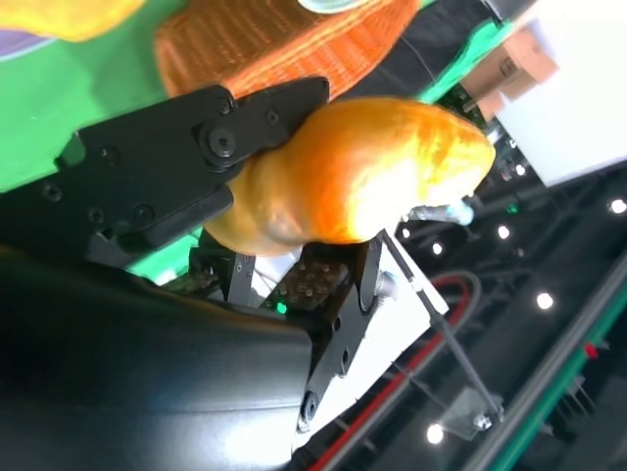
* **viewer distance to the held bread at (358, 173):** 0.3 ft.
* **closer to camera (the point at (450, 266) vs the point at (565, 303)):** The point at (565, 303).
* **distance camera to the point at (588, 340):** 9.5 ft.
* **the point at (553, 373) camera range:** 9.4 ft.
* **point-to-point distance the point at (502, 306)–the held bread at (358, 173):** 15.7 ft.
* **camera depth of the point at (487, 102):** 8.0 ft.
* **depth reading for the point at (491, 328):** 13.0 ft.
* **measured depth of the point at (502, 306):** 14.1 ft.
